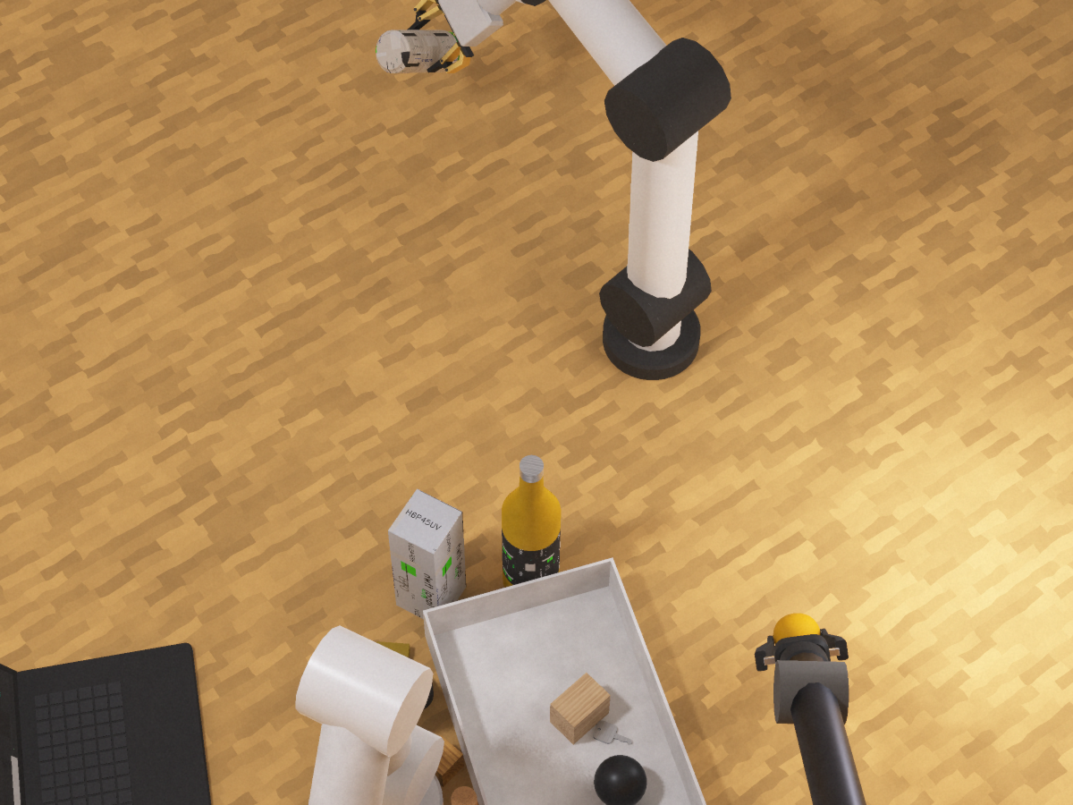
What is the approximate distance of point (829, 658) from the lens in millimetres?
2560

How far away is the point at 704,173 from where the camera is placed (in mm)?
3179

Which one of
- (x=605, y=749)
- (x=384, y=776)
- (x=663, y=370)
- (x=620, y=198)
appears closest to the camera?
(x=384, y=776)

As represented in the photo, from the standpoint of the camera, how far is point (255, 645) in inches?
108.30

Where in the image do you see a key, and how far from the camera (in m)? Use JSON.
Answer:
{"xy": [608, 733], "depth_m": 2.679}

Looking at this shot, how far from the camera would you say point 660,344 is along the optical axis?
295.0 centimetres

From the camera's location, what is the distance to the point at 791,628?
8.663 feet

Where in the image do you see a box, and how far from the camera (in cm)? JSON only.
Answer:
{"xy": [427, 554], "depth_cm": 259.9}

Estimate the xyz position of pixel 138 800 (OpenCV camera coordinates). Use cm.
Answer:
(-50.2, 50.1, 262.2)

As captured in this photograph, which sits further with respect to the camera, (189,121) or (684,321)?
(189,121)

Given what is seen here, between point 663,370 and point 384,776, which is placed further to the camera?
point 663,370

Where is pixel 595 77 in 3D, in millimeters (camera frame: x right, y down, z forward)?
(92, -513, 3280)

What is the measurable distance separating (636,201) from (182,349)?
0.729m

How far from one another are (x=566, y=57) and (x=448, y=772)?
1229 millimetres

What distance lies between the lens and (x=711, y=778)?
8.709 feet

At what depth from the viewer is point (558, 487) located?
2.881 m

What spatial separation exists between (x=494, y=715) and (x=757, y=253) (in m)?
0.838

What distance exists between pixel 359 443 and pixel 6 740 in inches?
24.78

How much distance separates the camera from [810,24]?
131.56 inches
